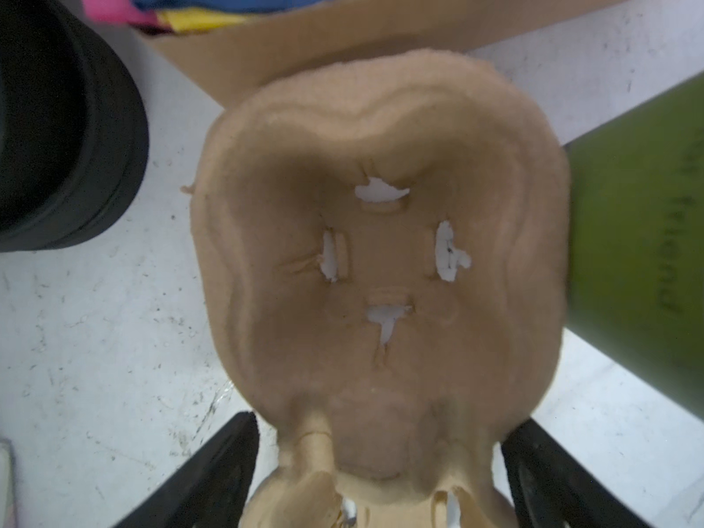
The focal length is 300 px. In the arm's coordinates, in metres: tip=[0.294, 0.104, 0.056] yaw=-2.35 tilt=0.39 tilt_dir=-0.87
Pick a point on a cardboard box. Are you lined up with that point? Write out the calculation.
Cardboard box: pixel (233, 59)
Spot straight below the gripper: (375, 365)
Gap right in the image ≈ -0.041 m
Gap up in the image ≈ 0.101 m
Image right, in the arm's axes = (cos(yaw), sin(yaw)) = (cos(-2.35), sin(-2.35)) = (-0.703, -0.711)
Image up, in the arm's axes = (-sin(yaw), cos(yaw)) = (0.711, -0.703)
Move = gap right × image right + gap up × image up = -0.041 × (-0.703, -0.711) + 0.101 × (0.711, -0.703) = (0.101, -0.042) m
New position = tip + move = (0.294, 0.104) + (0.101, -0.042) = (0.395, 0.062) m
Length of the move = √(0.101² + (-0.042)²) = 0.109 m
Lined up (within 0.02 m)? 0.109 ≥ 0.02, so no
